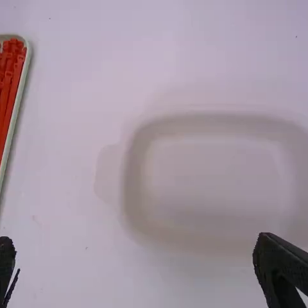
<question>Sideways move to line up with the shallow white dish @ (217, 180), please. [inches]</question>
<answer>right: 3.5 in</answer>
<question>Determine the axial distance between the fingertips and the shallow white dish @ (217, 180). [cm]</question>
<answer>16.5 cm</answer>
